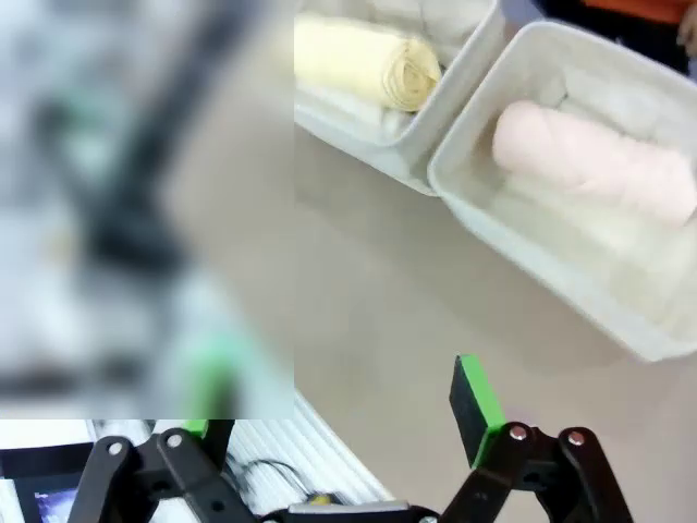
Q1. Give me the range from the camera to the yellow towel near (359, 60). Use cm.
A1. ~37.5 centimeters

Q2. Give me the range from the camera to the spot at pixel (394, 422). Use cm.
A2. ~44.7 centimeters

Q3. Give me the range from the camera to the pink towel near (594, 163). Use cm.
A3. ~30.5 centimeters

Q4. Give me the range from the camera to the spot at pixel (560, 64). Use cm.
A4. ~33.4 centimeters

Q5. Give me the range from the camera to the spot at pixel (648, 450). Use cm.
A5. ~28.2 centimeters

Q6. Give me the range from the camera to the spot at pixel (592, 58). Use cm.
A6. ~30.0 centimeters

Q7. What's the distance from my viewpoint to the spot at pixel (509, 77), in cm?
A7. ~34.3 centimeters

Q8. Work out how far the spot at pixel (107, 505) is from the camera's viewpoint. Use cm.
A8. ~7.0 centimeters

